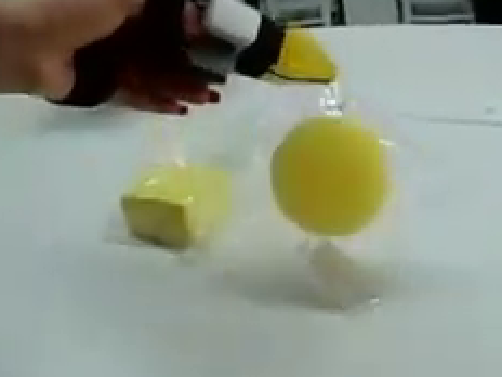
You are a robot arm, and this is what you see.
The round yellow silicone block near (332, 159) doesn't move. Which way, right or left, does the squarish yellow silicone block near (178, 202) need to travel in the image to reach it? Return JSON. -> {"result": "right"}
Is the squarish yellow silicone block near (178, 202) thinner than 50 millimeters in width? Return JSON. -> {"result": false}
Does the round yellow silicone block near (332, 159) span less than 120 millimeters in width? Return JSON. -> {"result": true}
